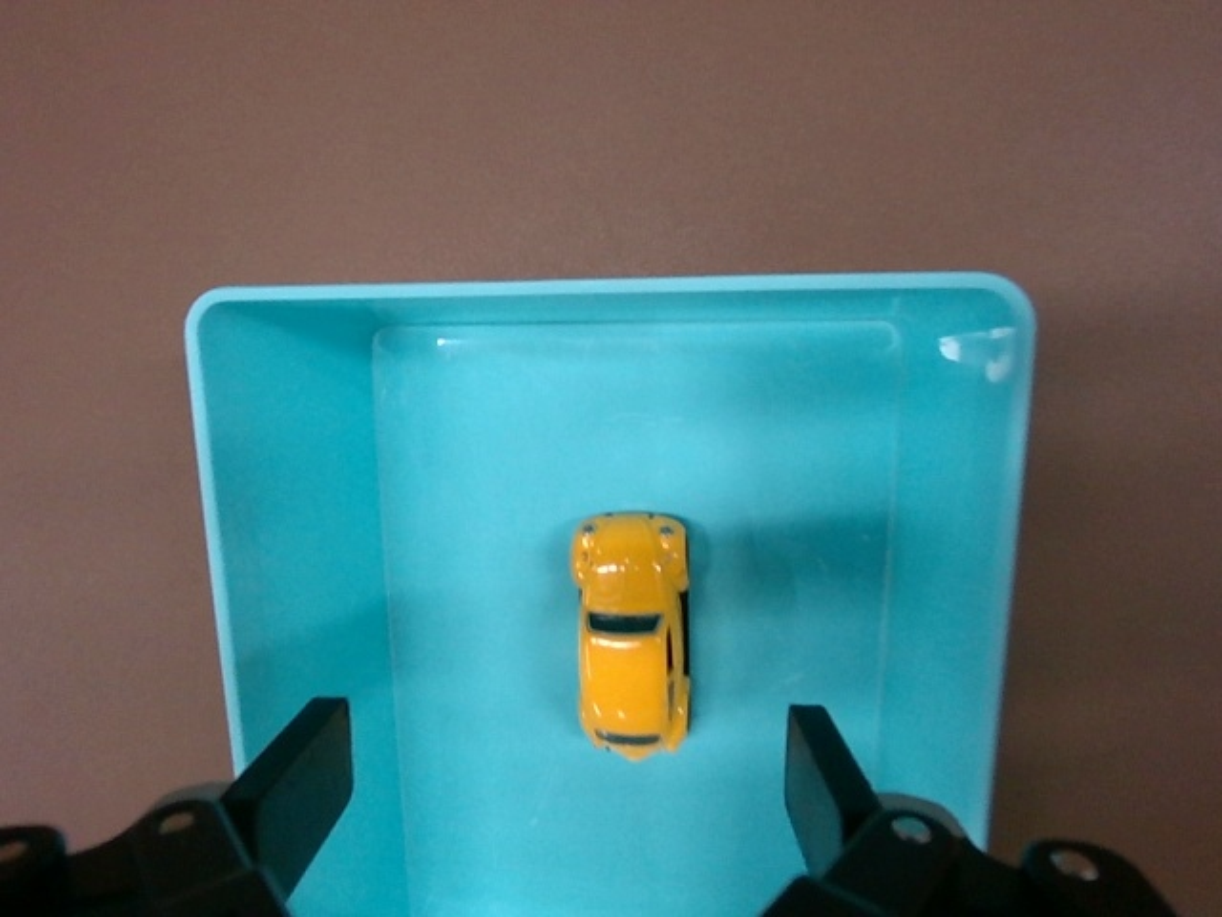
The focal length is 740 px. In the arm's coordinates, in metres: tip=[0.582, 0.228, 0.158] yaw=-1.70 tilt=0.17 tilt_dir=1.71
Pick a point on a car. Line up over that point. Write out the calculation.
Car: pixel (631, 554)
Where the gripper would land: (644, 580)
Offset right in the image ≈ -0.006 m
Offset up in the image ≈ 0.009 m
Image right, in the arm's axes = (cos(yaw), sin(yaw)) = (cos(-1.70), sin(-1.70)) = (-0.129, -0.992)
Image up, in the arm's axes = (-sin(yaw), cos(yaw)) = (0.992, -0.129)
Move = offset right * image right + offset up * image up = -0.006 * (-0.129, -0.992) + 0.009 * (0.992, -0.129) = (0.010, 0.005) m
New position = tip + move = (0.582, 0.228) + (0.010, 0.005) = (0.592, 0.233) m
Length of the move = sqrt(0.010^2 + 0.005^2) = 0.011 m
Lined up already (within 0.02 m)? 0.011 < 0.02, so yes
